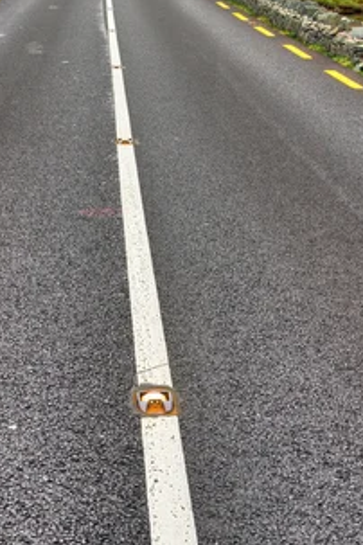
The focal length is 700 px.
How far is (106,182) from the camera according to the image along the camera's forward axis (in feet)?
19.9

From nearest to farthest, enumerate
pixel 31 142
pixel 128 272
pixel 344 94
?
1. pixel 128 272
2. pixel 31 142
3. pixel 344 94

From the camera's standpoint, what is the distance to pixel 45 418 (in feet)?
10.0

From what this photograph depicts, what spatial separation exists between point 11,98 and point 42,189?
3.72 meters

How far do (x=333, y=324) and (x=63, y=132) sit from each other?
4.53m

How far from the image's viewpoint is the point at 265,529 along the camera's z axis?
2.59 metres

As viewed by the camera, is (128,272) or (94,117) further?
(94,117)

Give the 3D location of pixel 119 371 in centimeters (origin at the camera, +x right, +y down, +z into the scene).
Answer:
(-30, 48, 344)

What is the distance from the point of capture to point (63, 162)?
257 inches

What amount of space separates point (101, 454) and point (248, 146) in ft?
16.4

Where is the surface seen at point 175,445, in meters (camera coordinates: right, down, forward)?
(-0.03, 0.71, 2.96)

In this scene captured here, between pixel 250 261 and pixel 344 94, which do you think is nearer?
pixel 250 261

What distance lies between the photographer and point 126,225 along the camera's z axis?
5168mm

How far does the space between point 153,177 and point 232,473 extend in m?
3.81

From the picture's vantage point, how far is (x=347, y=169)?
6.66 metres

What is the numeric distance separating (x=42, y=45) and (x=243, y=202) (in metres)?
8.81

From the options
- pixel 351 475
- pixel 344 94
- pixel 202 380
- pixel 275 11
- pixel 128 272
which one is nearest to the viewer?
pixel 351 475

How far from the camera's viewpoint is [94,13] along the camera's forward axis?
18.4 m

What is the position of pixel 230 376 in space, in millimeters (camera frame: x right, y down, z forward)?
(231, 494, 3446)

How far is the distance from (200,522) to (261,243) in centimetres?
267

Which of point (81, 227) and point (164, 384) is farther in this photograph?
point (81, 227)

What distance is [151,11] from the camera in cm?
1897

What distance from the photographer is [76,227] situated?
201 inches
